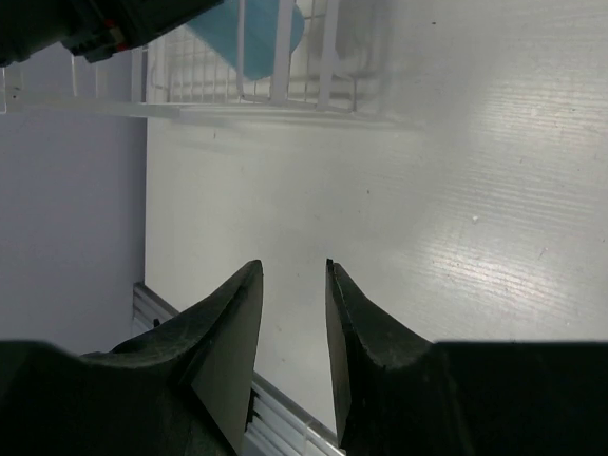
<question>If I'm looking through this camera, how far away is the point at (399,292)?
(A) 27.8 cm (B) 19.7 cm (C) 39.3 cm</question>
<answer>(C) 39.3 cm</answer>
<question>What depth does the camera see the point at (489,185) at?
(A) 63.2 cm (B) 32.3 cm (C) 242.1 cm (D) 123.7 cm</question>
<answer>(B) 32.3 cm</answer>
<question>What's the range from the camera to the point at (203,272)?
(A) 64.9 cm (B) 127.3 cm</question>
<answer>(A) 64.9 cm</answer>
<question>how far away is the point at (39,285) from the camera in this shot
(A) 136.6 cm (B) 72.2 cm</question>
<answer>(B) 72.2 cm</answer>
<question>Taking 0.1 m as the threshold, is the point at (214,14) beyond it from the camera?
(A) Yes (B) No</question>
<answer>(A) Yes</answer>
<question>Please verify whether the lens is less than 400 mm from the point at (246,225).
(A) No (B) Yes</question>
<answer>(A) No</answer>
